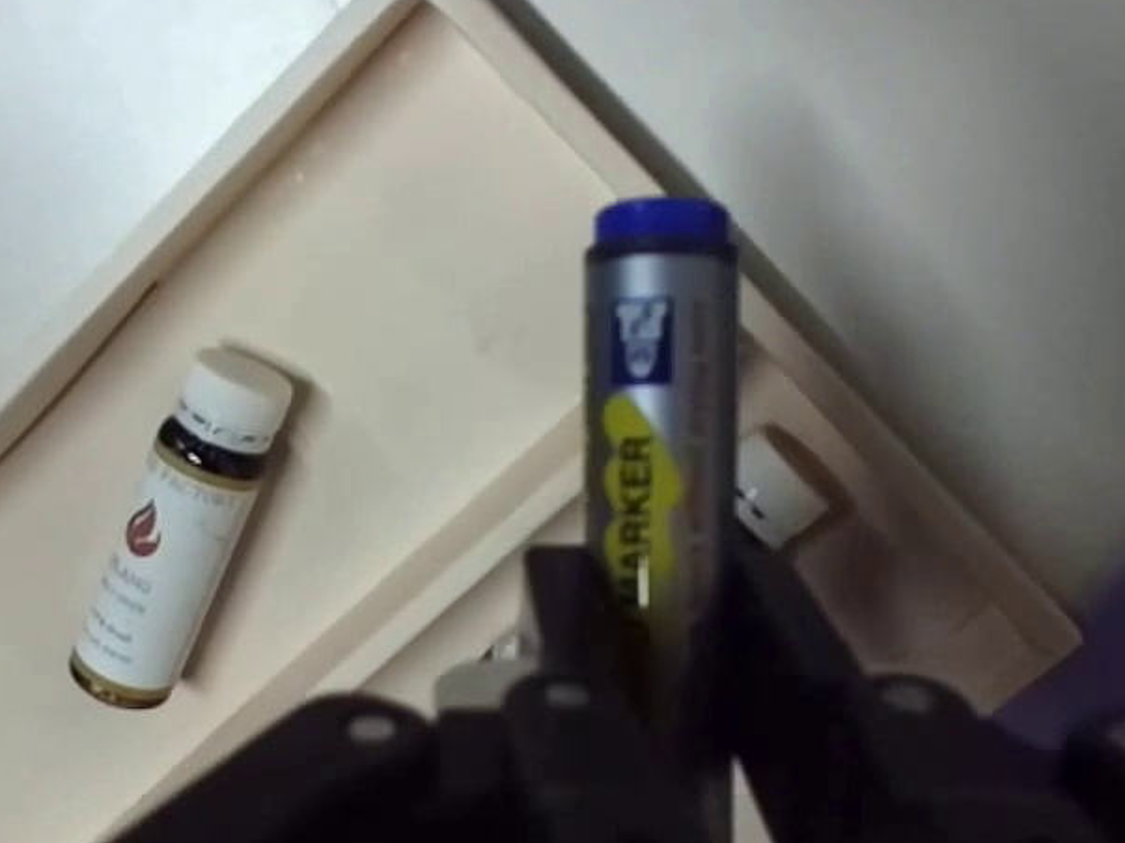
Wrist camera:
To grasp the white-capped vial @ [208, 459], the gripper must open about 2.2 cm.
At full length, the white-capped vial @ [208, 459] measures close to 8.1 cm.
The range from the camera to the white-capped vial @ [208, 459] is 27.6 cm.
